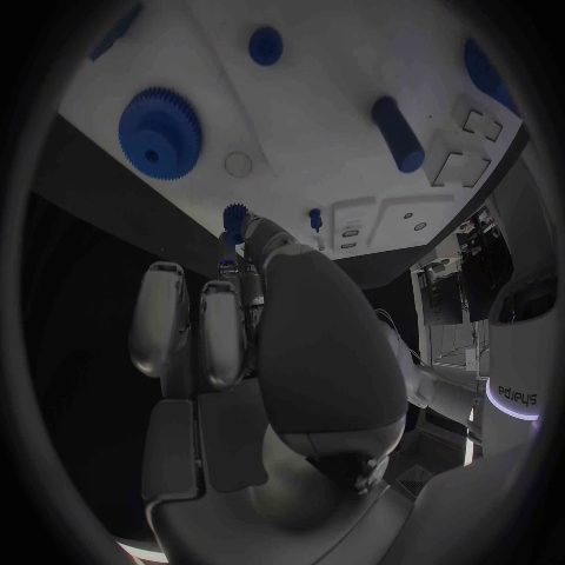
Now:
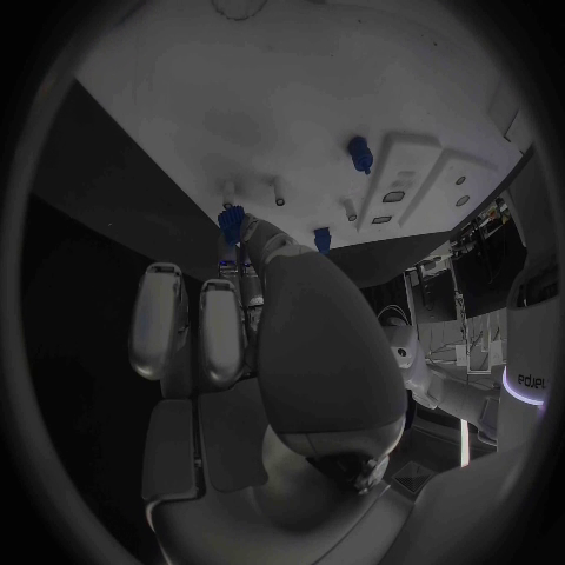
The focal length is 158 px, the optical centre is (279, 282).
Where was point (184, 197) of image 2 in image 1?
[215, 239]
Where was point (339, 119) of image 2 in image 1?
[299, 204]
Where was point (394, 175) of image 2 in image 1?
[344, 224]
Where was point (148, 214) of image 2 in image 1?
[190, 246]
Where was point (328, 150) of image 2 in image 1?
[297, 216]
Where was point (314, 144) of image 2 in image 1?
[288, 215]
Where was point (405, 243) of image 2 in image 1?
[383, 256]
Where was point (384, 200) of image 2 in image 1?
[343, 236]
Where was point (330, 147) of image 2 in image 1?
[297, 215]
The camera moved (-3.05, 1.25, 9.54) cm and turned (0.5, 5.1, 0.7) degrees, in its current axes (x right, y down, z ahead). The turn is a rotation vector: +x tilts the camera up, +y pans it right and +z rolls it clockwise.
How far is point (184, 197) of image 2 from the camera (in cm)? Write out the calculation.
Same point in image 1: (215, 239)
Lens distortion: too large to triangulate
Depth ≈ 11.9 cm
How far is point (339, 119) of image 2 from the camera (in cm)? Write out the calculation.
Same point in image 1: (299, 204)
Lens distortion: too large to triangulate
Depth ≈ 7.4 cm
